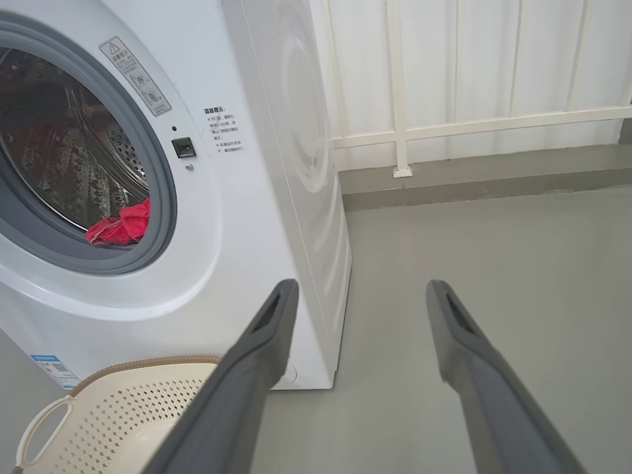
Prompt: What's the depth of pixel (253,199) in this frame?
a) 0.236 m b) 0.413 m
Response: b

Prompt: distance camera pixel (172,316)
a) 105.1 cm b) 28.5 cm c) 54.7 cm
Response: c

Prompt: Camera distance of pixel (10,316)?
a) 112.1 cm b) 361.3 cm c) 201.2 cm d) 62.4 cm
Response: d

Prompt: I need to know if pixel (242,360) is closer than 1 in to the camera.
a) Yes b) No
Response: b

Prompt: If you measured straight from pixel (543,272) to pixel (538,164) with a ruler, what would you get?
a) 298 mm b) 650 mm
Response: b

